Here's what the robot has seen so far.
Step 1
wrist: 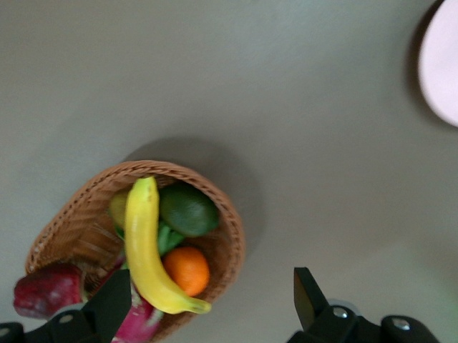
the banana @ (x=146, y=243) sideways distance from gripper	Left by 3.7 in.
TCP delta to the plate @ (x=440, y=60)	Right by 11.2 in, up by 7.2 in, forward by 8.3 in.
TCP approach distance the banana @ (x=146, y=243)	7.0 in.
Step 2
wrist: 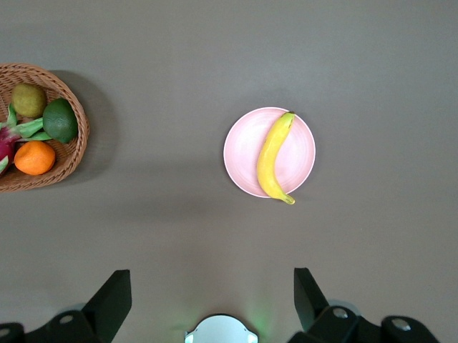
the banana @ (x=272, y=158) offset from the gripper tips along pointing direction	17.1 in.
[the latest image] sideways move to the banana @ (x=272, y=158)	Right by 4.1 in.
